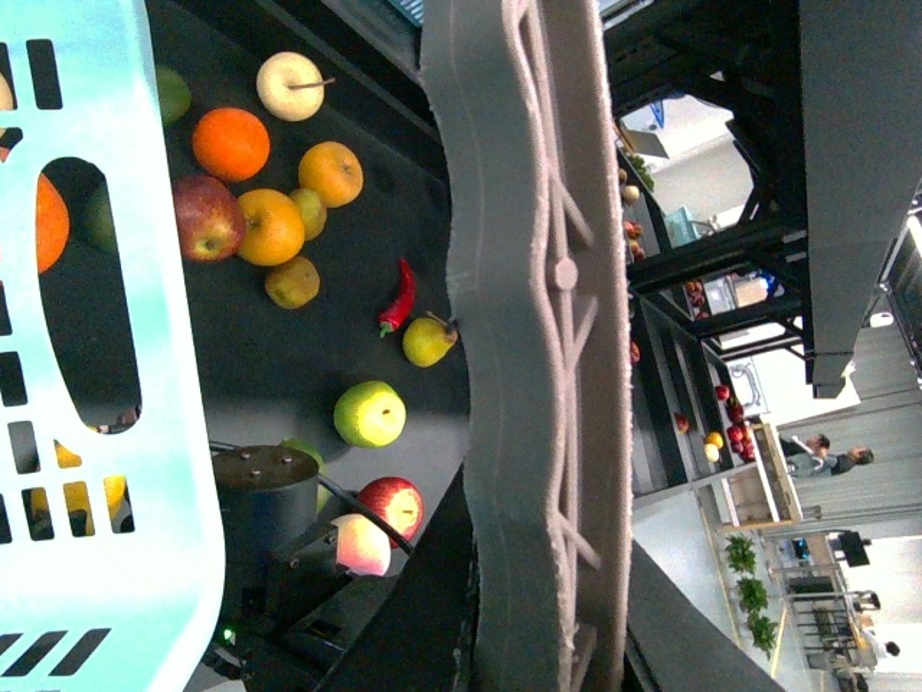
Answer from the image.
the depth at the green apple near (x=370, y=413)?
The estimated depth of the green apple near (x=370, y=413) from the camera is 59.7 centimetres.
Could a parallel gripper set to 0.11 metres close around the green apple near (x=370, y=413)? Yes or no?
Yes.
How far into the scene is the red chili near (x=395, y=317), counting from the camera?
The red chili near (x=395, y=317) appears at a camera distance of 73.6 centimetres.
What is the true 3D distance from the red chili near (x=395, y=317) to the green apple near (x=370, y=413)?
The red chili near (x=395, y=317) and the green apple near (x=370, y=413) sit about 17.6 centimetres from each other.
